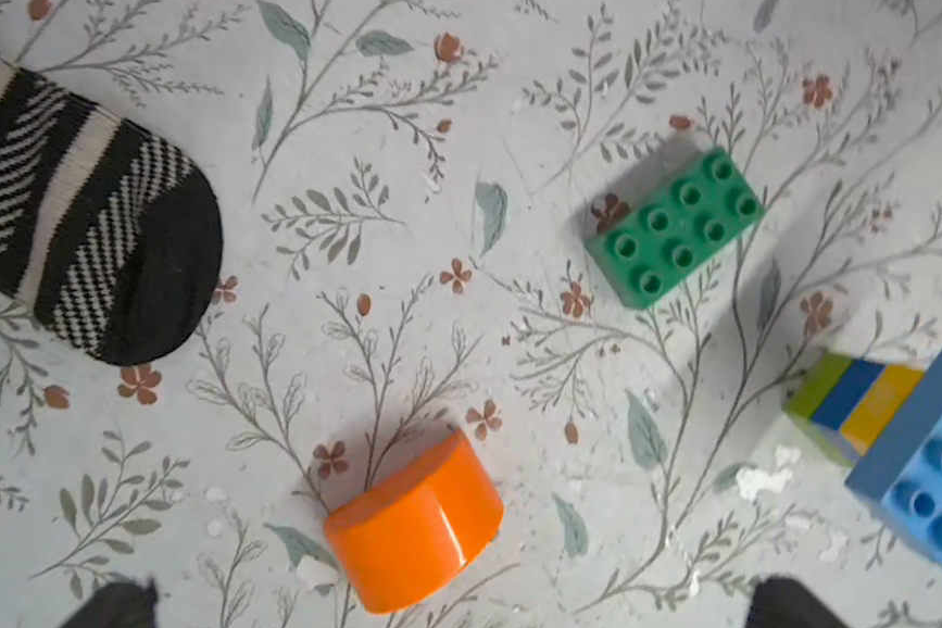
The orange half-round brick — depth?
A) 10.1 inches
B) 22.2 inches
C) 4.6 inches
A
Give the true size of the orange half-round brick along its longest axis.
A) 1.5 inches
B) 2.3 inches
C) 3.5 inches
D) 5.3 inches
B
